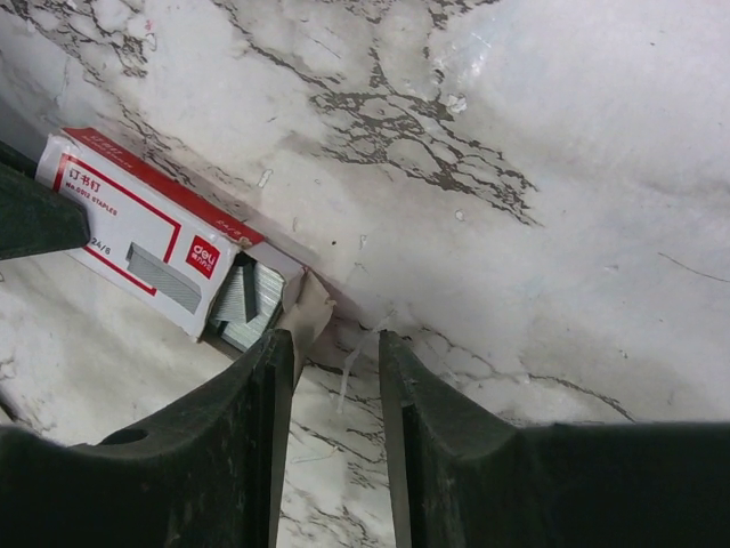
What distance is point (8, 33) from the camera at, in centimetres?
15.5 centimetres.
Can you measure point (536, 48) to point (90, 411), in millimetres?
203 millimetres.
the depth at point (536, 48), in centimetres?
12.3 centimetres.
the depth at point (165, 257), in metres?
0.147 metres.
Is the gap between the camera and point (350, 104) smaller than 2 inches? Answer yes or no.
No.
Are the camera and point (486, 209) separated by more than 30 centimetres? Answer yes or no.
No.
